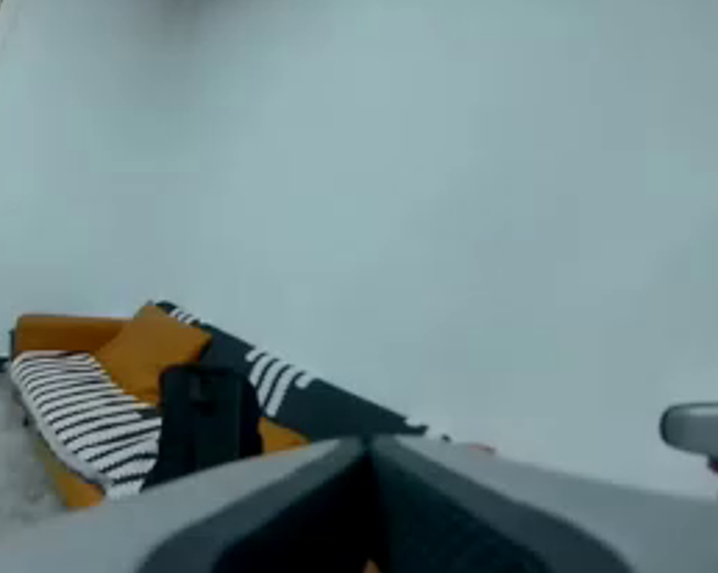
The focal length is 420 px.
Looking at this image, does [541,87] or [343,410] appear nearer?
[541,87]

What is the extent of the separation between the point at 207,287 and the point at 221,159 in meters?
0.58

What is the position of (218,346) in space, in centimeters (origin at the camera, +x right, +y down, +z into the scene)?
(-53.3, 23.5, 156.2)

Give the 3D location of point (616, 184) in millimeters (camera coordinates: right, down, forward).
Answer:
(616, -230, 896)

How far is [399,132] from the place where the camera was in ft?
4.12

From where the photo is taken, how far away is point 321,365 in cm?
135.3

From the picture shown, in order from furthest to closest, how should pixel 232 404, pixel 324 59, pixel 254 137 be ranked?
pixel 254 137, pixel 324 59, pixel 232 404

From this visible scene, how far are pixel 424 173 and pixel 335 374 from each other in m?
0.68

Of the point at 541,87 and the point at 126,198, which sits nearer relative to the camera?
the point at 541,87

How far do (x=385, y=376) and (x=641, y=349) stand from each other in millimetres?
673

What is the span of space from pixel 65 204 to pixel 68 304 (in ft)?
1.88

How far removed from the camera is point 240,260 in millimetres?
1627

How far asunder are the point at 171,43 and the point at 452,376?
2.45m

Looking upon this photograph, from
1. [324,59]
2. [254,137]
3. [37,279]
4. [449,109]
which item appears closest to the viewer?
[449,109]

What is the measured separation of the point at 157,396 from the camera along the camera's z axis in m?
1.43

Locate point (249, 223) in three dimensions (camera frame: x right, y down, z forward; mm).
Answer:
(-436, -245, 1618)

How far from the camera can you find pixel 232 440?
753mm

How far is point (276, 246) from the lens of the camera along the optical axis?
4.981 ft

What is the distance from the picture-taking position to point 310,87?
1492mm

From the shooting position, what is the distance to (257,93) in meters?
1.67

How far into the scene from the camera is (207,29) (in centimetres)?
198.9

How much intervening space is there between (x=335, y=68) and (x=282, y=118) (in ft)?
0.96

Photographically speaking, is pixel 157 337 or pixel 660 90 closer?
pixel 660 90
